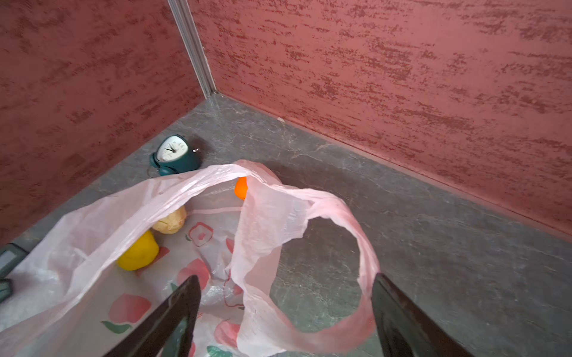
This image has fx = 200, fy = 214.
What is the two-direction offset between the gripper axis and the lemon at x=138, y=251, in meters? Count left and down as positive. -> [0.240, 0.175]
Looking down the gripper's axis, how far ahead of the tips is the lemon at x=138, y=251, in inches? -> 7.4
